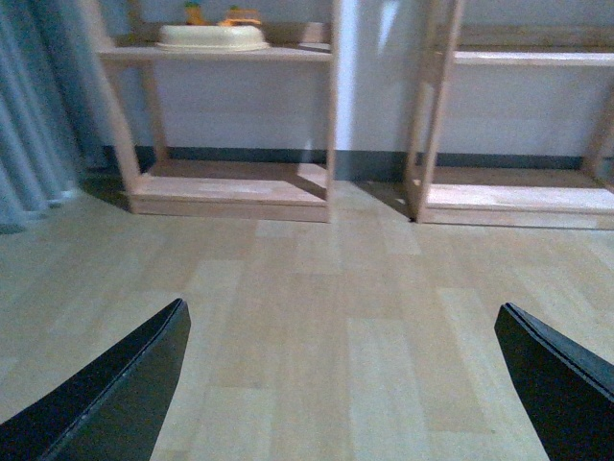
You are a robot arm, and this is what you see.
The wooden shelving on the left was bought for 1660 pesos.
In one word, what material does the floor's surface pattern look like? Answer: Wood
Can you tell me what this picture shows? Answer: Two dark gripper fingers reach in from the lower corners over a pale wood-look floor, with light wooden shelving units against a wall and a blue-grey curtain at the left.
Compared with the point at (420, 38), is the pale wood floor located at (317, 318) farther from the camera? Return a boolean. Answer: False
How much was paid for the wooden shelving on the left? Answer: The wooden shelving on the left cost 1660 pesos.
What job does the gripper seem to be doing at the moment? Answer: No clear task is under way, as the open gripper is just facing a room with nothing between its jaws.
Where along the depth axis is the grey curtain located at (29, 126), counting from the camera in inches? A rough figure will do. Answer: 43
